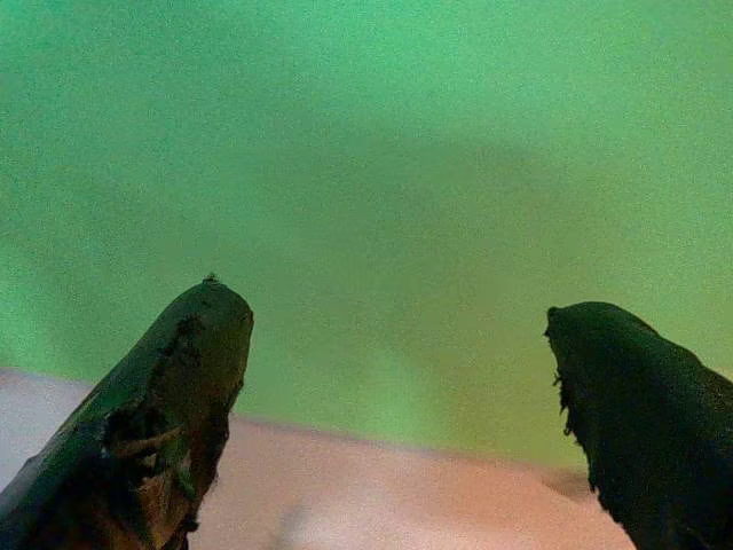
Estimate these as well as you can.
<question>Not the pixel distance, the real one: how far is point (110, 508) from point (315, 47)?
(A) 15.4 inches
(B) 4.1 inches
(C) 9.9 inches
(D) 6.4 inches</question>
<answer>(D)</answer>
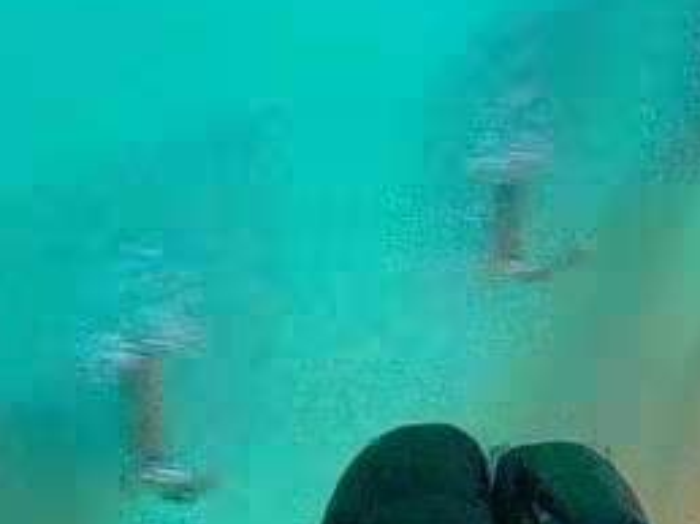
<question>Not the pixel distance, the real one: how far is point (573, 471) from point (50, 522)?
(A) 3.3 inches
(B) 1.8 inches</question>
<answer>(A)</answer>
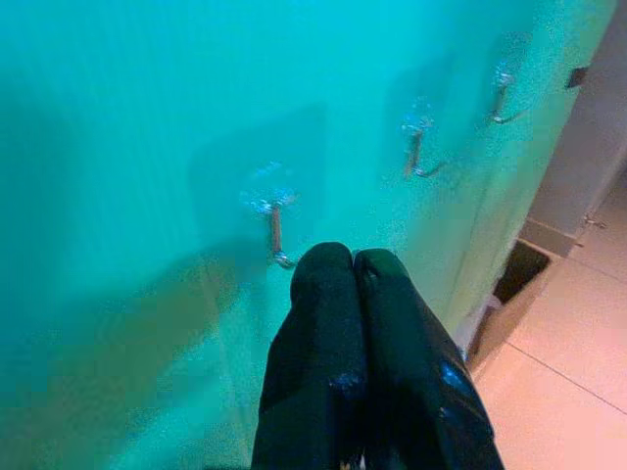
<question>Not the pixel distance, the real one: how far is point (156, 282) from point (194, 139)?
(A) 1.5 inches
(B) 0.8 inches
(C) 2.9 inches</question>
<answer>(A)</answer>
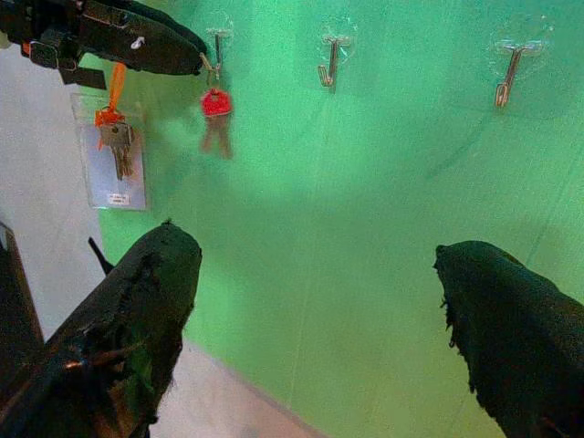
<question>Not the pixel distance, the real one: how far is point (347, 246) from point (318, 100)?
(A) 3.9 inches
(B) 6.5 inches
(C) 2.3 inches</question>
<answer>(A)</answer>
